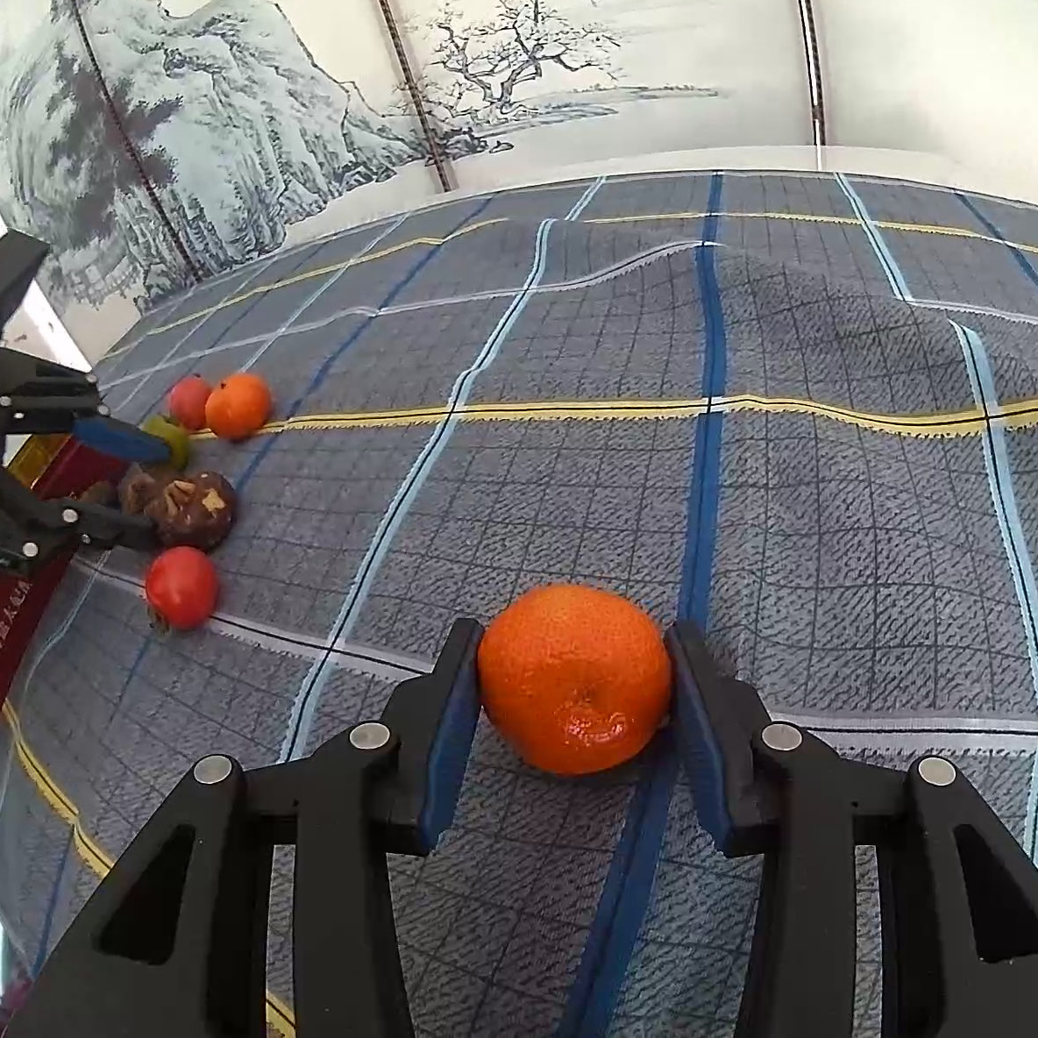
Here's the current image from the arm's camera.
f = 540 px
The real width of the orange @ x=575, y=680 is roughly 3.9 centimeters.
The camera is separated from the orange @ x=575, y=680 by 9.7 centimeters.
In this photo, of the cloth @ x=833, y=469 and the painted screen @ x=482, y=55, the more distant one is the painted screen.
